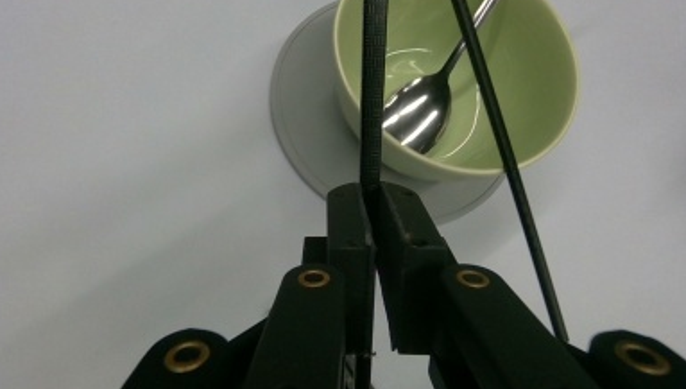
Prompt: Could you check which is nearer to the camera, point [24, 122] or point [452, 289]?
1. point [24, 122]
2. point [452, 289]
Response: 2.

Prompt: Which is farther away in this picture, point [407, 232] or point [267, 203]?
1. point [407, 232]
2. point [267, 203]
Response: 2.

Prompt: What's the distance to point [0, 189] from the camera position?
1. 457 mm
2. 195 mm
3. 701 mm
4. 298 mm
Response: 2.

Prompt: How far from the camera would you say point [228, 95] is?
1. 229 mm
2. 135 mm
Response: 1.

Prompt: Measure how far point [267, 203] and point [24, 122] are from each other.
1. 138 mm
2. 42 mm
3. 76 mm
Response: 1.

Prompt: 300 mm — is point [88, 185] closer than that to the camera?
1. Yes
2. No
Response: 1.

